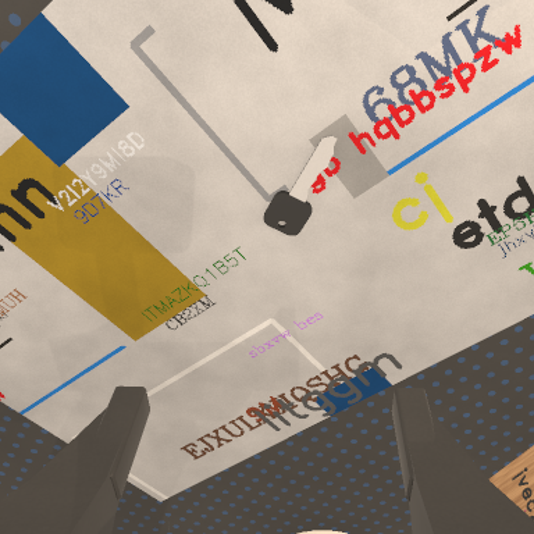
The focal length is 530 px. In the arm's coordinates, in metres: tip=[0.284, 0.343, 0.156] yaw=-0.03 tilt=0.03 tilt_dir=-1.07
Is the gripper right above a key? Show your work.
Key: pixel (295, 199)
Where the gripper would land: (283, 196)
Offset right in the image: about 0.005 m
Offset up in the image: about -0.002 m
Image right, in the arm's axes = (cos(yaw), sin(yaw)) = (cos(-0.03), sin(-0.03)) = (1.000, -0.030)
Image up, in the arm's axes = (-sin(yaw), cos(yaw)) = (0.030, 1.000)
Move = offset right * image right + offset up * image up = 0.005 * (1.000, -0.030) + (-0.002) * (0.030, 1.000) = (0.005, -0.002) m
Target = tip + move = (0.284, 0.343) + (0.005, -0.002) = (0.289, 0.341) m
Distance to move = sqrt(0.005^2 + (-0.002)^2) = 0.005 m
Lined up (within 0.02 m)? 0.005 < 0.02, so yes
